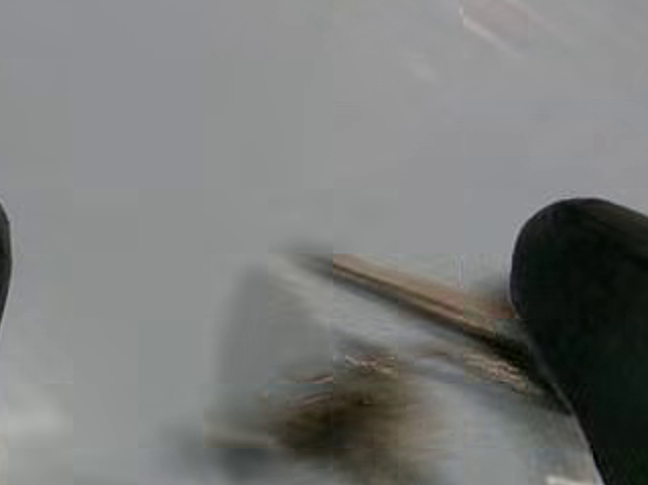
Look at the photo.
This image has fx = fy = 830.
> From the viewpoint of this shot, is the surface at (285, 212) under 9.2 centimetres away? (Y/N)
N
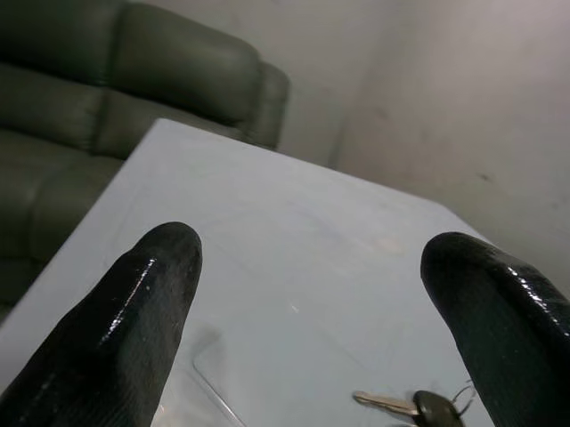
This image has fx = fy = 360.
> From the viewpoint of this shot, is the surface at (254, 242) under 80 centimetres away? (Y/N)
Y
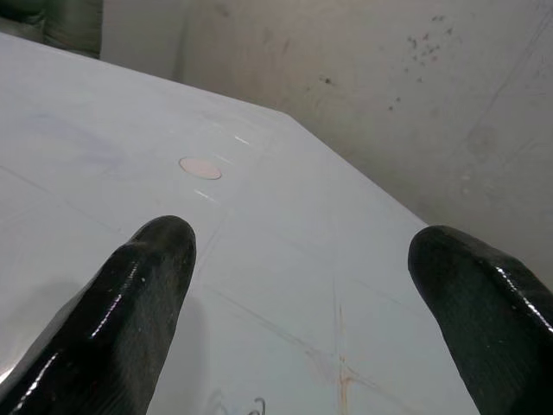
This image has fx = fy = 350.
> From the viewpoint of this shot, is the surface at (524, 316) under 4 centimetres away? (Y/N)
N
